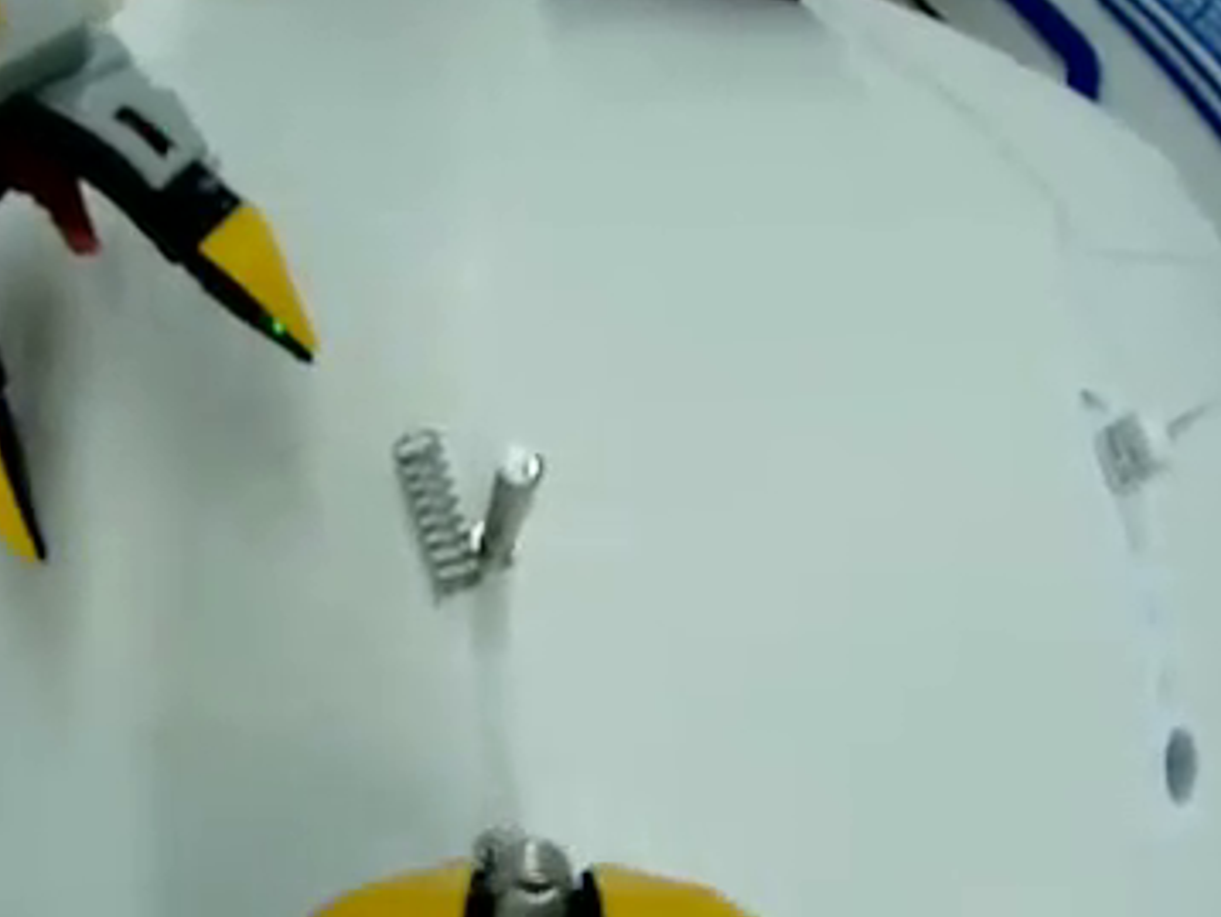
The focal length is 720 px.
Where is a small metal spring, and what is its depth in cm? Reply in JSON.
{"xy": [424, 458], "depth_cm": 23.2}
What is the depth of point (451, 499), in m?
0.230
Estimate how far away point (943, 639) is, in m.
0.247
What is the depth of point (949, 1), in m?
2.042
